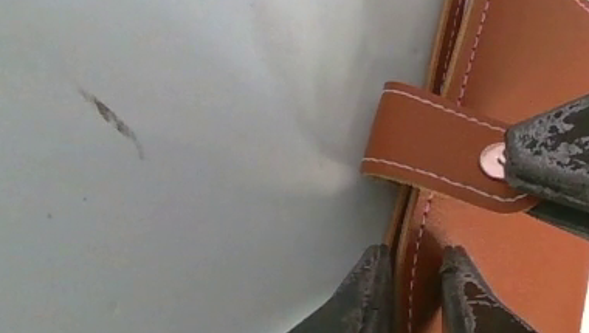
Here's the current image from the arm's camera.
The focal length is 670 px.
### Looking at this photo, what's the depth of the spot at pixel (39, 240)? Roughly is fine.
116 millimetres

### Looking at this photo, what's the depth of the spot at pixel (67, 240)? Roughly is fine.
118 millimetres

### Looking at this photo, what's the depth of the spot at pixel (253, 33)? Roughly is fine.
137 millimetres

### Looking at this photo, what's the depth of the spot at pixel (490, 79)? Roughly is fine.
149 millimetres

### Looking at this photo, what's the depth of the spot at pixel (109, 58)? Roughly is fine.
122 millimetres

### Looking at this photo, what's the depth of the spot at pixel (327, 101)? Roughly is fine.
147 millimetres

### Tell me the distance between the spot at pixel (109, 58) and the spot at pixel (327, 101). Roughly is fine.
46 millimetres

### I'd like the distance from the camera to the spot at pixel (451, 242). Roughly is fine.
149 millimetres

